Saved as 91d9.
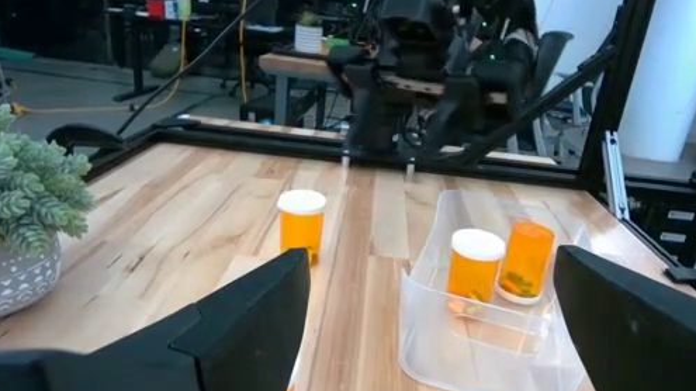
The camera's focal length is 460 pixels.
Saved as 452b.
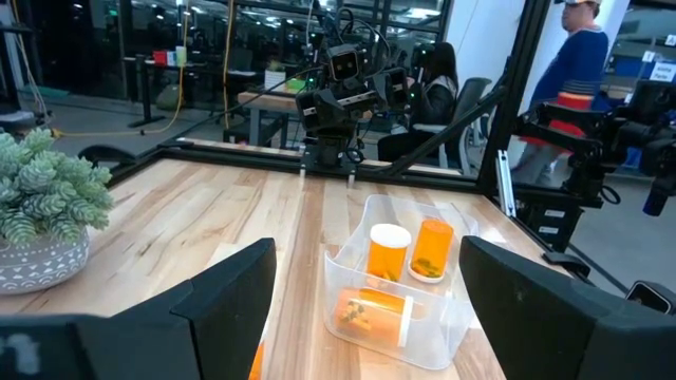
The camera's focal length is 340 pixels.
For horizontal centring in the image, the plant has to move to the right.
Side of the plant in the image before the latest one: left.
